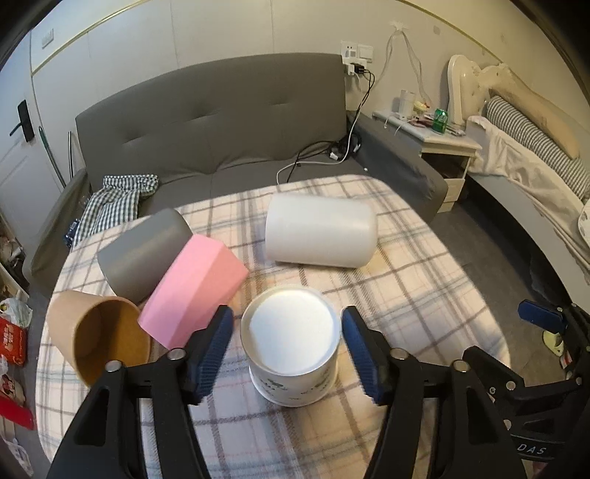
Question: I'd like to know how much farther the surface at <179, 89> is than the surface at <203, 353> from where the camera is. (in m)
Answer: 0.526 metres.

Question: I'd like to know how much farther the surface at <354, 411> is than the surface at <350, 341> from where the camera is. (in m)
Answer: 0.044 metres.

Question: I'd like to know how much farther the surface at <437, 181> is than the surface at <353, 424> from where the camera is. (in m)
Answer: 0.380 metres.

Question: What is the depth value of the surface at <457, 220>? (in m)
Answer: 1.035 metres.

